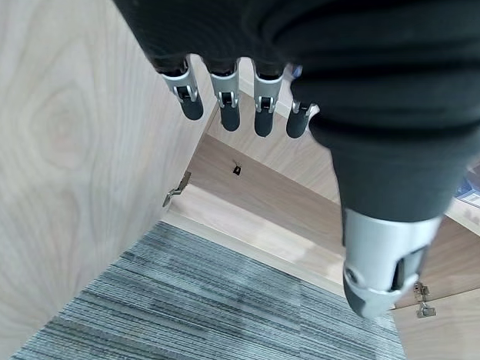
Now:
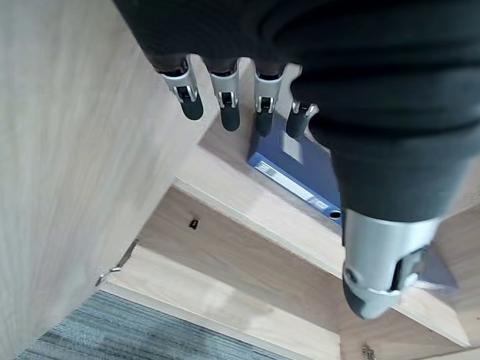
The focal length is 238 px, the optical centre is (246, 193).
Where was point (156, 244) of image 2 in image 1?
[206, 184]
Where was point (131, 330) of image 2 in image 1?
[192, 255]
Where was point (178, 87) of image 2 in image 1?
on the gripper
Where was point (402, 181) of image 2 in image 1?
on the gripper
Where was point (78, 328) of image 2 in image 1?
[148, 249]
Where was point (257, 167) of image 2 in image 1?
hidden
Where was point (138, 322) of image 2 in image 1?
[197, 250]
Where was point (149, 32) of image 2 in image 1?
on the gripper
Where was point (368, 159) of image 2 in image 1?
on the gripper
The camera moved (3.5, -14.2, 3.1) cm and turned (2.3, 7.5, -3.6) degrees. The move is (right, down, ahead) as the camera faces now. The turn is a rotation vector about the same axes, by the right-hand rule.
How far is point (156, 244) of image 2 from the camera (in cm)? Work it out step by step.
Match in image 1: (206, 184)
Lens distortion: small
Without the rotation = (206, 184) rotated by (-2.3, -7.5, 3.6) degrees = (173, 190)
Disparity in y = 190 - 244 = -54 px
Pixels from centre = 190 - 193 = -3 px
Depth = (focal length × move down - pixels from centre × move ahead) / disparity = (238 × (-14.2) - (-3) × 3.1) / (-54) = (-3379.6 - (-9.3)) / (-54) = -3370.3 / (-54) = 62.4 cm
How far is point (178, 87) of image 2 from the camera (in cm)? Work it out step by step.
Match in image 1: it moves with the camera, so can't triangulate
Depth by eye ≈ 11.3 cm
